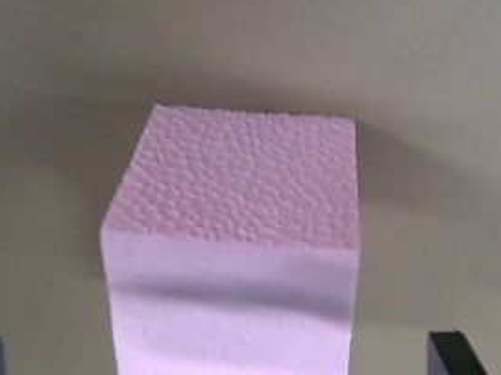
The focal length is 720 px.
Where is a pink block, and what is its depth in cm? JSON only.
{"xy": [230, 231], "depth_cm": 15.8}
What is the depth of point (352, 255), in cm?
15.2
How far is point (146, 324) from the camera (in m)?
0.166
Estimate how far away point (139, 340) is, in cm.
16.8
